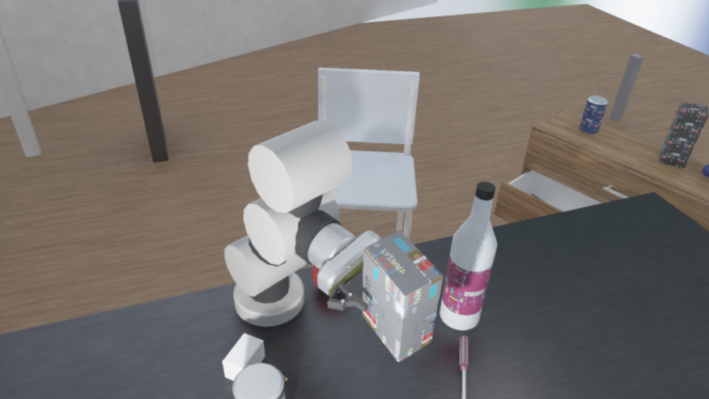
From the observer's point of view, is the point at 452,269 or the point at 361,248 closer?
the point at 361,248

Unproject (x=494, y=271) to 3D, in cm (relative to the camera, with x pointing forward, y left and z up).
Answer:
(114.7, -29.9, -15.3)

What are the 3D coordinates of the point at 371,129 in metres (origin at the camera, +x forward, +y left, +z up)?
(2.378, -0.073, 0.311)

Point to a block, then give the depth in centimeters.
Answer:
[244, 355], 89.6 centimeters

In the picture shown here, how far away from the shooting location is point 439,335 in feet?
3.29

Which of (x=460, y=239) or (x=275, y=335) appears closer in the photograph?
(x=460, y=239)

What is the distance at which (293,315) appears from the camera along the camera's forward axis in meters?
1.02

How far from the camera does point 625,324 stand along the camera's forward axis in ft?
3.40

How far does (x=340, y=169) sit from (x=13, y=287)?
7.152 ft

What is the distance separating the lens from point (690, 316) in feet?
3.48

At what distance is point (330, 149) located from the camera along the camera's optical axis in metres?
0.76

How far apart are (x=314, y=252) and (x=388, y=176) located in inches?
60.86

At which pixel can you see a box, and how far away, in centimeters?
(400, 294), 65.5 centimeters

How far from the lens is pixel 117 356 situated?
0.94m

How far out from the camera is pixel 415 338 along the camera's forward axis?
740mm

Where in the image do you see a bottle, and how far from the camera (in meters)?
(470, 264), 0.918 meters

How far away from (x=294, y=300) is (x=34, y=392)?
0.45m

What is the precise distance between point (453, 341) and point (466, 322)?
1.67 inches

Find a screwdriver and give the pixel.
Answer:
[464, 363]

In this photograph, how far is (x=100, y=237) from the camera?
2620mm
